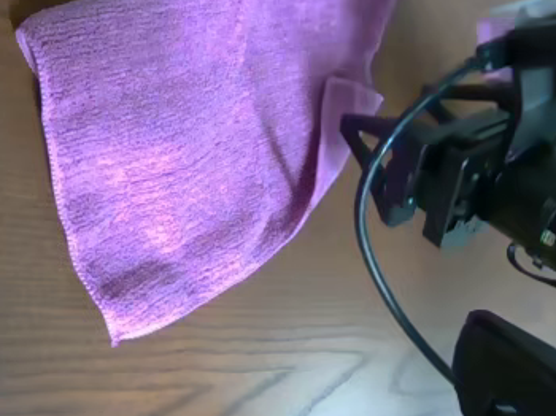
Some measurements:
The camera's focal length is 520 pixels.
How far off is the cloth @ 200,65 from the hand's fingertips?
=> Around 23.5 cm to the cloth @ 200,65.
